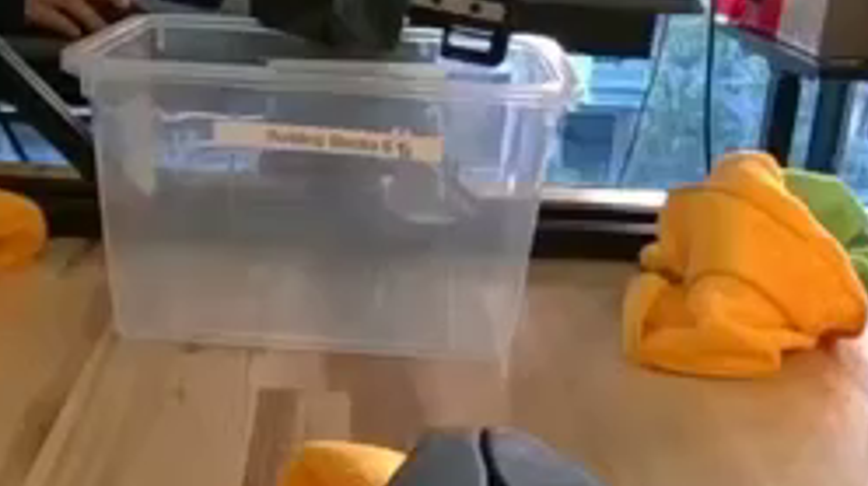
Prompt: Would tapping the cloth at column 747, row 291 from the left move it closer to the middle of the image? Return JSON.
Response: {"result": "no"}

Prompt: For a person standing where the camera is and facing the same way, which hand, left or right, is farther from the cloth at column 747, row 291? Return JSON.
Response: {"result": "left"}

